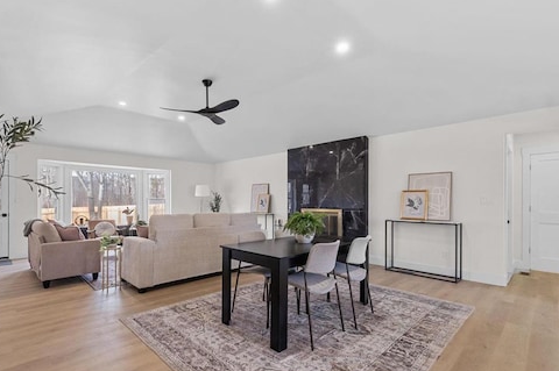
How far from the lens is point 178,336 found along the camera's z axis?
2.36m

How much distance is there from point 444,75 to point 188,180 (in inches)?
262

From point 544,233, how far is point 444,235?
70.2 inches

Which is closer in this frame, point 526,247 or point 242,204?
point 526,247

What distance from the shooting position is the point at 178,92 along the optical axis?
4.51m

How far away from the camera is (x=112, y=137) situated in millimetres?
6300

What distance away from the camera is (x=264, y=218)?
756 cm

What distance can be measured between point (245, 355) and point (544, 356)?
227 centimetres

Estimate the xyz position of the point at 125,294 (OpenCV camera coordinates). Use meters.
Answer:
(-1.93, 1.37, 3.42)

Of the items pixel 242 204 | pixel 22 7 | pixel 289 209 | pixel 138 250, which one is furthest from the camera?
pixel 242 204

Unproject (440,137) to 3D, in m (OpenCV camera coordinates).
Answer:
(2.50, -0.72, 4.77)

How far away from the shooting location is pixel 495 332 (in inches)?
104

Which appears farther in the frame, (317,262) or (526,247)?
(526,247)

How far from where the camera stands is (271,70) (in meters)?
3.93

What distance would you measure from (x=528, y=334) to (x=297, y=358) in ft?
6.93

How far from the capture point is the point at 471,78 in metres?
3.71

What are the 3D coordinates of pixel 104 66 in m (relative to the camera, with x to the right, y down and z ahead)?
(-2.06, -1.38, 3.36)

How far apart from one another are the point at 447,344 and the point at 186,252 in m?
3.09

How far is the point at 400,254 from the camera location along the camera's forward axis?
5047 mm

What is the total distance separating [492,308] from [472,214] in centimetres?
159

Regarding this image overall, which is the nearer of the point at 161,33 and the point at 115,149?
the point at 161,33

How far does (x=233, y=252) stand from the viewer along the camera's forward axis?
8.93 feet

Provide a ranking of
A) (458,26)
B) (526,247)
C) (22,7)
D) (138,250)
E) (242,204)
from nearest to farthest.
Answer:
(22,7) → (458,26) → (138,250) → (526,247) → (242,204)
